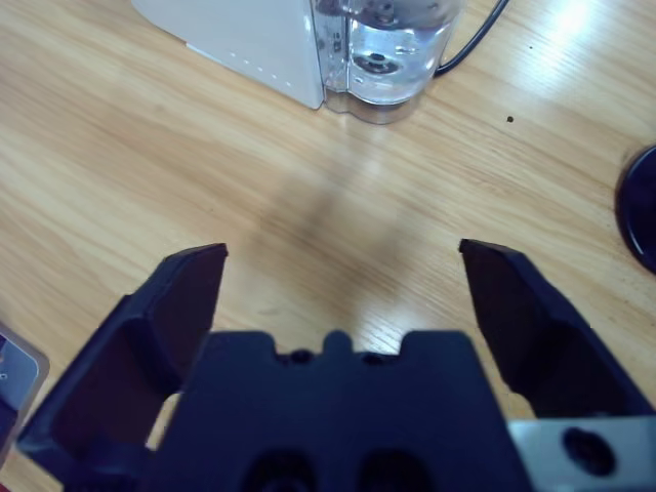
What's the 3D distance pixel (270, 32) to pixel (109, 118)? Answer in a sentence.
I get 16.3 cm.
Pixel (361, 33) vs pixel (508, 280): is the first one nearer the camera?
No
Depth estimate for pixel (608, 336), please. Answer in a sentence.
Its depth is about 21.6 cm.
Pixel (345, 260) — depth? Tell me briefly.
About 22.8 cm from the camera.
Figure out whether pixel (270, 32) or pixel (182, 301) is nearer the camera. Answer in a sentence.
The nearer one is pixel (182, 301).
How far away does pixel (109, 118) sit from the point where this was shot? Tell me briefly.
Somewhere near 24.5 cm.
